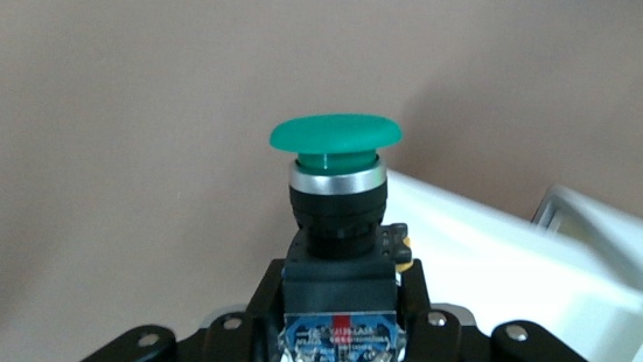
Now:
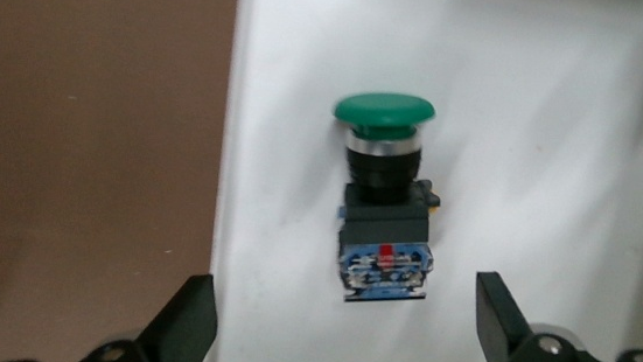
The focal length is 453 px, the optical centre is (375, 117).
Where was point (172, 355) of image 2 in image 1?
on the gripper
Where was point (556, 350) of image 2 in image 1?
on the gripper
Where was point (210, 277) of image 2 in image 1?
on the gripper
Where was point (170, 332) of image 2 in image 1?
on the gripper
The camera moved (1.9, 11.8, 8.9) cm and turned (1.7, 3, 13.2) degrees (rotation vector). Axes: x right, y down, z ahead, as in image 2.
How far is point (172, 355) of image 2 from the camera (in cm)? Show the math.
Match in image 1: it moves with the camera, so can't triangulate
Depth ≈ 11.8 cm
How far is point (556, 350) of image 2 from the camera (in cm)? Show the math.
Match in image 1: it moves with the camera, so can't triangulate
Depth ≈ 10.1 cm
